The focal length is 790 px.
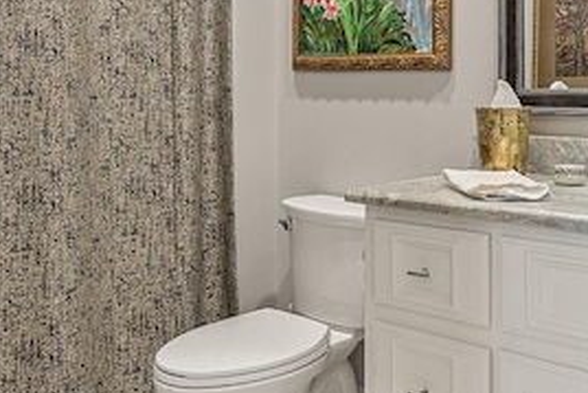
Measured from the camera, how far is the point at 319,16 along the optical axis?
96.3 inches

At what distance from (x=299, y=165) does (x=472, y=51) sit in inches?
29.6

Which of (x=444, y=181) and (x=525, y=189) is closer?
(x=525, y=189)

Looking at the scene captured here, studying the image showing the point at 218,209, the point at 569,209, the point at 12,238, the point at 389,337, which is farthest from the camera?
the point at 218,209

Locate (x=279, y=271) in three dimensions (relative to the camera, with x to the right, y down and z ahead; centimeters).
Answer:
(-4, 24, 270)

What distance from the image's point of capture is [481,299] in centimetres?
152

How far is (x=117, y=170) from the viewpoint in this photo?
7.34ft

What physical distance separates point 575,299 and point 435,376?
1.18 feet

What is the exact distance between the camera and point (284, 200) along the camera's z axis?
8.34 feet

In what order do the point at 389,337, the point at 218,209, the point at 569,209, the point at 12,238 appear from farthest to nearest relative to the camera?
the point at 218,209 > the point at 12,238 > the point at 389,337 > the point at 569,209

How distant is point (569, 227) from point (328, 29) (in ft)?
4.16

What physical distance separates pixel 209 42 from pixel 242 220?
1.91 feet

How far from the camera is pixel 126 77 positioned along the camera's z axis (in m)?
2.23

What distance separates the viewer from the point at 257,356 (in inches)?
76.7

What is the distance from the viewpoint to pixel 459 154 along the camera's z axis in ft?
7.03

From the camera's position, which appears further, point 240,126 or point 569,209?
point 240,126

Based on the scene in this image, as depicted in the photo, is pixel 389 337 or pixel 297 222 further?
pixel 297 222

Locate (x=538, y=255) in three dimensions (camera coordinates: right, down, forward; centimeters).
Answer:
(45, 11, 143)

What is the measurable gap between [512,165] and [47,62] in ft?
3.94

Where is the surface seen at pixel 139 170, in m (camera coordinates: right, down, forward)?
(-0.43, -0.08, 2.28)

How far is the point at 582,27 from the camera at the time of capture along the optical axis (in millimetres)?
1836

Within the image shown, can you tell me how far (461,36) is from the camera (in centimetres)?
209

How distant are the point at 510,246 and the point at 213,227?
1173 mm
